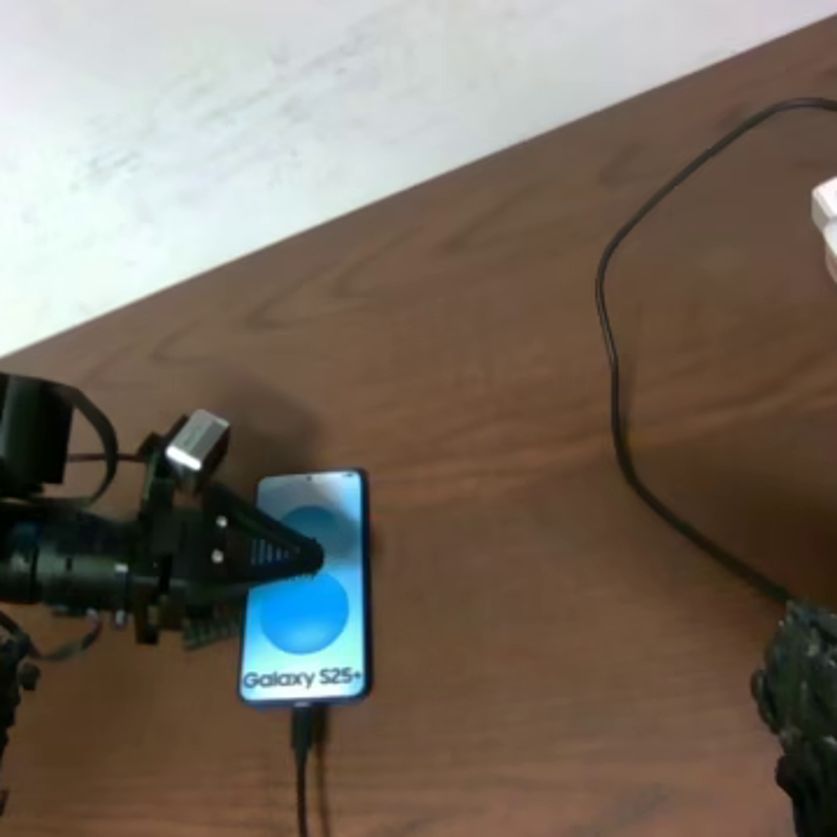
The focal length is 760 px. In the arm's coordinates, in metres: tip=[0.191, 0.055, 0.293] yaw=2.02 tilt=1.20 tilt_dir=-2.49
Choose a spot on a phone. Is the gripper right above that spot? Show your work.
Phone: pixel (308, 628)
Spot straight below the gripper: below the picture
Offset right in the picture ≈ -0.189 m
Offset up in the picture ≈ 0.169 m
Picture right, in the arm's axes = (cos(yaw), sin(yaw)) = (cos(2.02), sin(2.02)) = (-0.434, 0.901)
Picture up, in the arm's axes = (-sin(yaw), cos(yaw)) = (-0.901, -0.434)
Move = offset right × picture right + offset up × picture up = -0.189 × (-0.434, 0.901) + 0.169 × (-0.901, -0.434) = (-0.070, -0.244) m
Target = tip + move = (0.191, 0.055) + (-0.070, -0.244) = (0.121, -0.189) m
Distance to move = √((-0.070)² + (-0.244)²) = 0.254 m
Lined up (within 0.02 m)? 0.254 ≥ 0.02, so no
